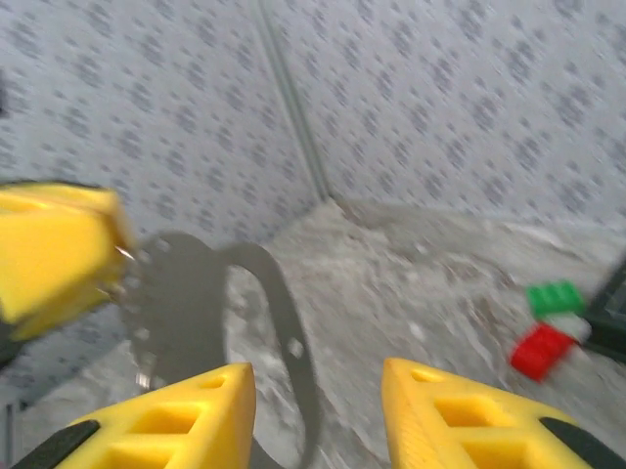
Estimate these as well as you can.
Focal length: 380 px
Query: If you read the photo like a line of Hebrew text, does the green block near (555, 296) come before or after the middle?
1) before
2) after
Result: 1) before
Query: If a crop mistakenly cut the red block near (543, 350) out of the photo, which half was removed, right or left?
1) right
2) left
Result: 1) right
